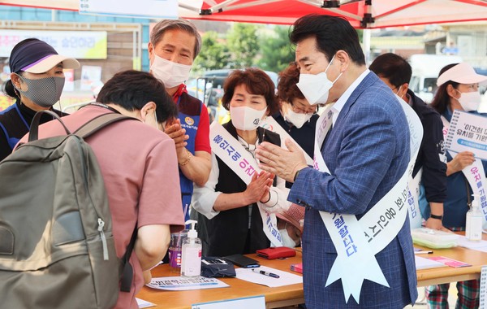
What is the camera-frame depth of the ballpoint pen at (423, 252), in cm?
337.3
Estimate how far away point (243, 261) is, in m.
3.007
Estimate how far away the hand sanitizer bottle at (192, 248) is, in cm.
273.8
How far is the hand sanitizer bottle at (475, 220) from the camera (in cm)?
367.4
